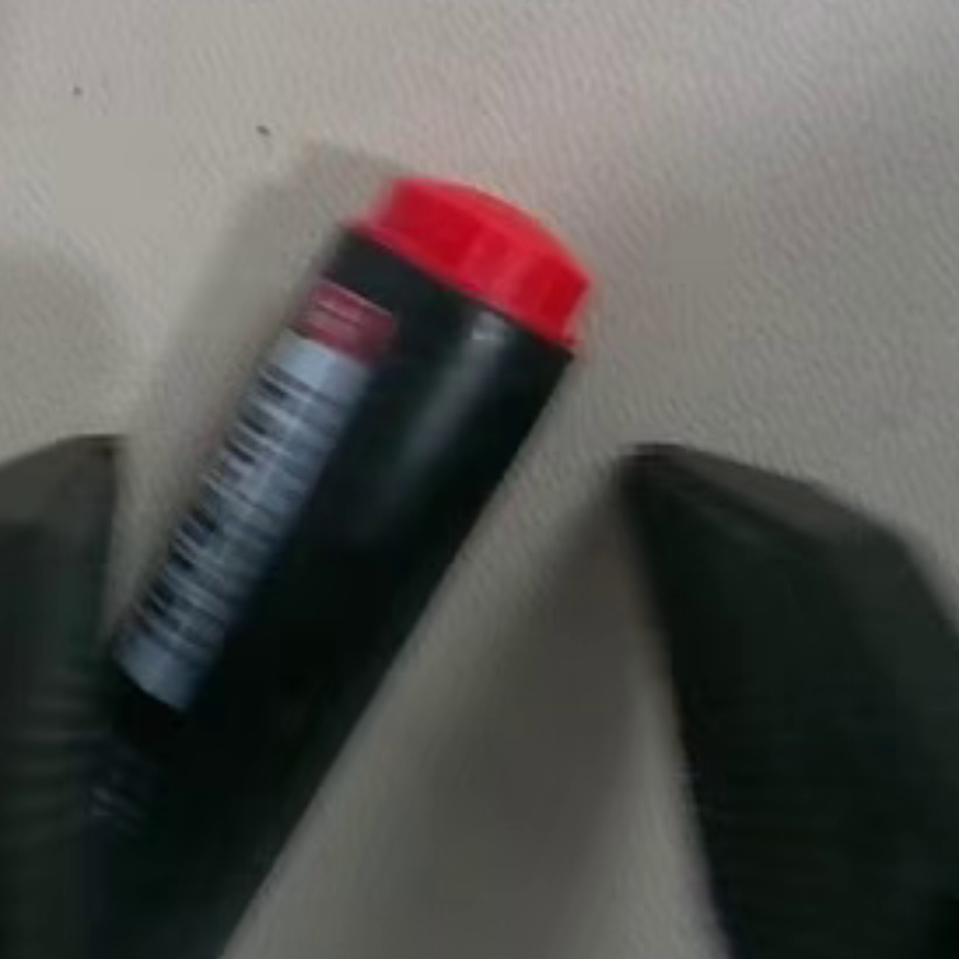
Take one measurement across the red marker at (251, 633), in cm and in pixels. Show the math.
Physical span ≈ 1.7 cm
Opposite edges: (152, 574), (365, 702)
Span in the image = √((365 - 152)² + (702 - 574)²) = 249 px
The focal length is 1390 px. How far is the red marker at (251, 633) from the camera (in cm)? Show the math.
Depth = focal length · physical span / span in the image = 1390 · 1.7 / 249 = 9.5 cm
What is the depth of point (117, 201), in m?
0.104
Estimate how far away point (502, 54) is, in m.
0.099
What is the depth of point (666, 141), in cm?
9.8
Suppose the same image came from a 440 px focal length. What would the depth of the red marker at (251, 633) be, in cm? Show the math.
Depth = focal length · physical span / span in the image = 440 · 1.7 / 249 = 3.0 cm
